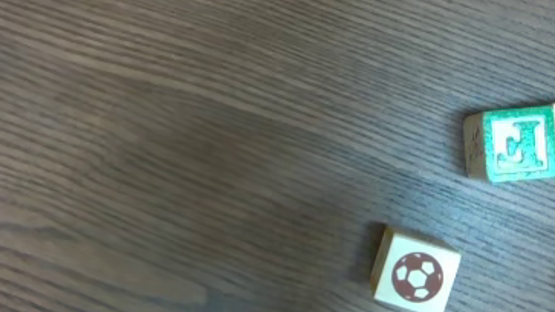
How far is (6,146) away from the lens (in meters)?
0.256

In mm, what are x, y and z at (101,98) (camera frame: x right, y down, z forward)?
(-85, -28, 252)

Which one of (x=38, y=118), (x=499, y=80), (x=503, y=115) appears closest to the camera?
(x=503, y=115)

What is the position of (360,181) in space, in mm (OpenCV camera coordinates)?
(40, 12, 238)

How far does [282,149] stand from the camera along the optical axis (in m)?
0.242

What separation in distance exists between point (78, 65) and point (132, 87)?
2.9 cm

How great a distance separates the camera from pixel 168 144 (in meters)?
0.248

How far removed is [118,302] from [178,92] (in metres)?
0.107

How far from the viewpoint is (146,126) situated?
249 millimetres

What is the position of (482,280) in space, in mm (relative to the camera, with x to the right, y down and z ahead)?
(99, 61, 231)

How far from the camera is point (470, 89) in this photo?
0.233 meters

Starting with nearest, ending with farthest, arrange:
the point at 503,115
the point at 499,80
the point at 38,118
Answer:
the point at 503,115 → the point at 499,80 → the point at 38,118

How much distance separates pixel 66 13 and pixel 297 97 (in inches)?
4.74

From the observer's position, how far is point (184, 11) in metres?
0.248

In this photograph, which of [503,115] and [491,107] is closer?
[503,115]

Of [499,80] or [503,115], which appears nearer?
[503,115]

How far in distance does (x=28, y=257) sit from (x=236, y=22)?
155 millimetres

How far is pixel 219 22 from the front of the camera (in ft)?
0.809

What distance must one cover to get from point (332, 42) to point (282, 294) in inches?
4.91

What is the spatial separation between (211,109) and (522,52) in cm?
15.2

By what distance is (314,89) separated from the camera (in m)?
0.241

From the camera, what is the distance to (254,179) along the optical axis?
243 mm

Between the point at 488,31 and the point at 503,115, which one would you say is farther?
the point at 488,31
